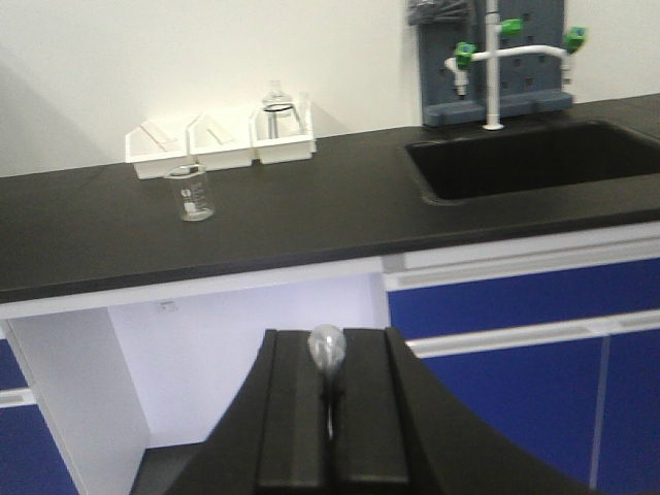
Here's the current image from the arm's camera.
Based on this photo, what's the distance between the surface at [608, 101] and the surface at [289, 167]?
~0.92 meters

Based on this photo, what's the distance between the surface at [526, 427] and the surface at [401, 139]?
~0.75 meters

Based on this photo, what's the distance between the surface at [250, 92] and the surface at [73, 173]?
~0.54 meters

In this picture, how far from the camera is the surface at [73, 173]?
~1.43 meters

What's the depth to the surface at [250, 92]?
~1.43 meters

